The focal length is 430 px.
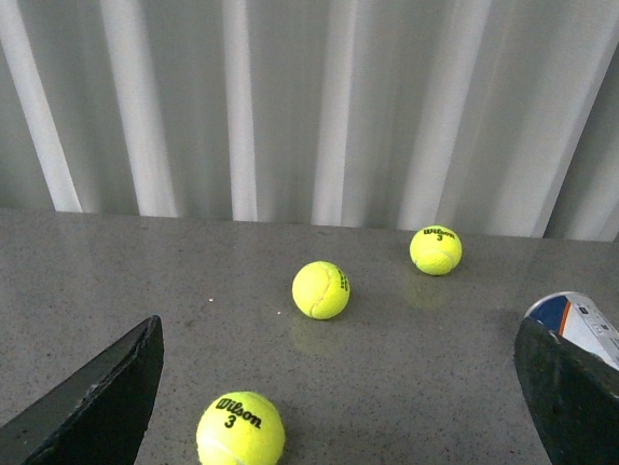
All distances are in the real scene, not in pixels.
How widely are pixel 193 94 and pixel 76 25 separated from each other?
6.85 inches

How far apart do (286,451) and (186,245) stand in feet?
1.181

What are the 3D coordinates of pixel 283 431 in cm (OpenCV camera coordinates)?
(-2.1, 15.7, 33.4)

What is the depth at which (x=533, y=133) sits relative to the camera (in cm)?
64.3

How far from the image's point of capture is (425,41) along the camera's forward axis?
585 millimetres

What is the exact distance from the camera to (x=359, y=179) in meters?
0.677

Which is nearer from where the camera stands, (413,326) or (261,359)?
(261,359)

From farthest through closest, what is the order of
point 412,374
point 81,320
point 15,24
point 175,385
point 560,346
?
point 15,24 > point 81,320 > point 412,374 > point 175,385 > point 560,346

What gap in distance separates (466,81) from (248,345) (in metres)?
0.448

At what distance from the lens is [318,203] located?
27.73 inches

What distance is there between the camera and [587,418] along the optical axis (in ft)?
0.258

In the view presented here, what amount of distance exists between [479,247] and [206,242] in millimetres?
427

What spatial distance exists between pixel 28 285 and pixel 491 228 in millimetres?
700

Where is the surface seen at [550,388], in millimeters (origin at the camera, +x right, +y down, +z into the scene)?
(49, 32, 88)

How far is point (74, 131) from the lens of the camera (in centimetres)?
62.8

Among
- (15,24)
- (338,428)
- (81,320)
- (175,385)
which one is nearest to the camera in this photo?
(338,428)

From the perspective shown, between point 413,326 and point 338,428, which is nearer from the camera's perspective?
point 338,428

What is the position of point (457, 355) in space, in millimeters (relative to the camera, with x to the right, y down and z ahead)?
(162, 135, 472)

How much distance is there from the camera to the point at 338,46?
1.876ft

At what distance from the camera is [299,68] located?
603 millimetres

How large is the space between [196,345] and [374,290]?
23.9 cm

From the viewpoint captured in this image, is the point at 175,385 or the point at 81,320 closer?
the point at 175,385

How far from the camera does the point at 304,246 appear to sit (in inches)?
25.67
